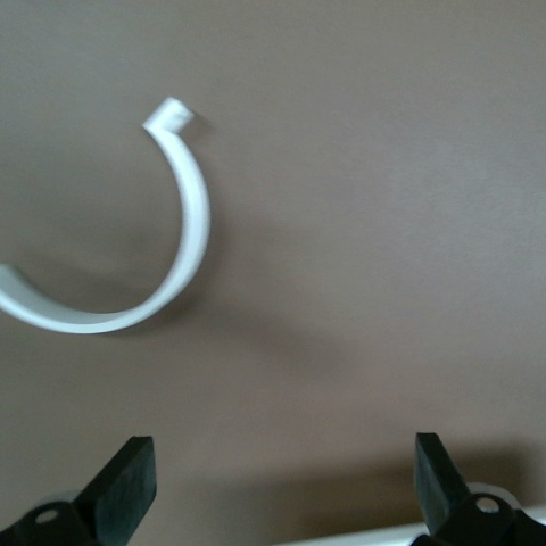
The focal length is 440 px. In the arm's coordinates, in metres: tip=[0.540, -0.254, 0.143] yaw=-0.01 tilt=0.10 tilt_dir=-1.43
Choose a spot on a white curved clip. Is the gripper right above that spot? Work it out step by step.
White curved clip: at (190, 242)
Going straight down, the gripper lands at: (297, 324)
Offset right in the image ≈ -0.069 m
Offset up in the image ≈ 0.062 m
Image right, in the arm's axes = (cos(yaw), sin(yaw)) = (cos(-0.01), sin(-0.01)) = (1.000, -0.010)
Image up, in the arm's axes = (-sin(yaw), cos(yaw)) = (0.010, 1.000)
Move = offset right × image right + offset up × image up = -0.069 × (1.000, -0.010) + 0.062 × (0.010, 1.000) = (-0.068, 0.063) m
New position = tip + move = (0.540, -0.254) + (-0.068, 0.063) = (0.472, -0.191) m
Length of the move = √((-0.068)² + 0.063²) = 0.093 m
Lined up (within 0.02 m)? 0.093 ≥ 0.02, so no
